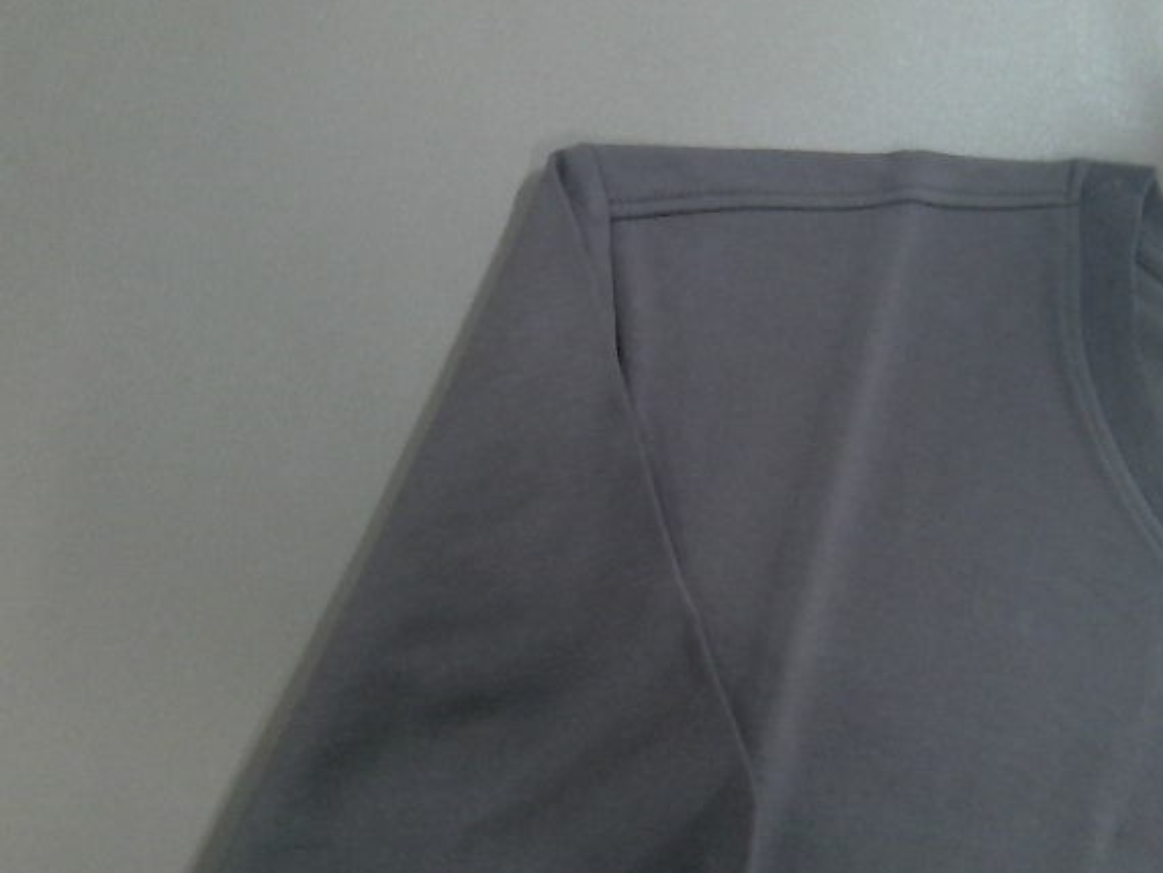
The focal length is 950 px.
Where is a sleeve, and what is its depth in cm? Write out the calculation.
Pixel: (501, 782)
Edges: (371, 551), (737, 730)
Size in pixels = √((737 - 371)² + (730 - 551)²) = 407 px
Real size ≈ 8.7 cm
Distance from the camera = focal length × real size / size in pixels = 950 × 8.7 / 407 = 20.3 cm
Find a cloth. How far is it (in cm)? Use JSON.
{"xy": [828, 598], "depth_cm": 21.9}
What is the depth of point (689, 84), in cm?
23.2
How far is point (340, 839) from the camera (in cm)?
18.5
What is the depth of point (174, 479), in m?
0.189
